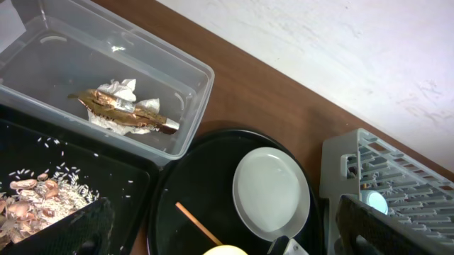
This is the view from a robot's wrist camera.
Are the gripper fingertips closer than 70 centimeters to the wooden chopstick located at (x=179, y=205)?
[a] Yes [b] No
a

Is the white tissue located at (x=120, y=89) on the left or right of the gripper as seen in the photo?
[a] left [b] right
a

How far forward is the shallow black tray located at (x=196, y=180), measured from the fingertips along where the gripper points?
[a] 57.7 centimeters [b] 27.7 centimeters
b

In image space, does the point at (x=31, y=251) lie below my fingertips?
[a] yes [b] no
a

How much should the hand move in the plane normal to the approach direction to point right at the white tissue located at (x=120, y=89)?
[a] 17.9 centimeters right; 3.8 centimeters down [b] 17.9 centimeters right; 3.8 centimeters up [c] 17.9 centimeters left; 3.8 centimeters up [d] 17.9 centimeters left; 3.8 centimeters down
d

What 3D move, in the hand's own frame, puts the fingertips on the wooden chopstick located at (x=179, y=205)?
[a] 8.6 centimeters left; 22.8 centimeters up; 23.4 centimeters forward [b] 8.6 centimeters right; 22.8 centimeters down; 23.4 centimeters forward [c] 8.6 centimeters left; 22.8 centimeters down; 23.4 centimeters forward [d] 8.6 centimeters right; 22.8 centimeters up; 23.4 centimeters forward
c

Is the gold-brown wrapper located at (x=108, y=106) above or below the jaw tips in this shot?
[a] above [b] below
a

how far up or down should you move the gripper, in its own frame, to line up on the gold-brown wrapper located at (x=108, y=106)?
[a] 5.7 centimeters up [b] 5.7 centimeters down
b

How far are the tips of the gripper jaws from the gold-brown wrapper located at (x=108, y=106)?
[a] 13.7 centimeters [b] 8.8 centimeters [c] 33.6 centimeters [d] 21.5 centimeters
c

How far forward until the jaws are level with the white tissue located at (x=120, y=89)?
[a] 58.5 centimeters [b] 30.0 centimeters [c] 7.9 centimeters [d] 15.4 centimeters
b

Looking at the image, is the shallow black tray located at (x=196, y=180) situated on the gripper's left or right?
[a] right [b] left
b

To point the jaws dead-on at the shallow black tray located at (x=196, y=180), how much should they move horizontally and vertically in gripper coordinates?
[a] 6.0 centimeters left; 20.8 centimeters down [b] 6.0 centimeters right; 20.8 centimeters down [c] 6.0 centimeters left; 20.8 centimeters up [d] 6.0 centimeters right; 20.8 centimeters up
a

